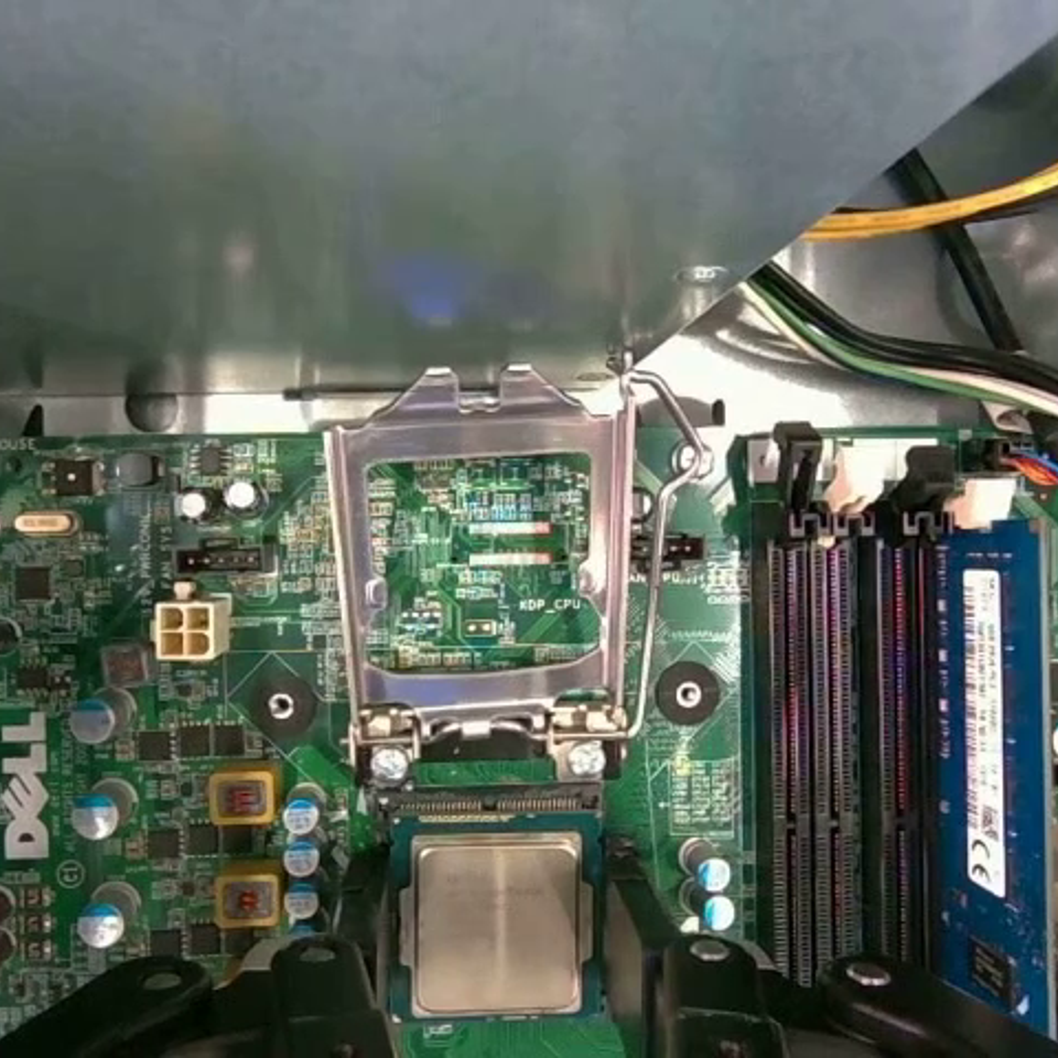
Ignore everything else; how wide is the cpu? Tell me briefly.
Somewhere near 28 mm.

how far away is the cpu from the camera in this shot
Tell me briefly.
Close to 151 mm.

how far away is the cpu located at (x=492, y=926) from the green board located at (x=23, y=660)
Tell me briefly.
My estimate is 96 mm.

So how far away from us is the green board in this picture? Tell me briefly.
Maybe 156 mm.

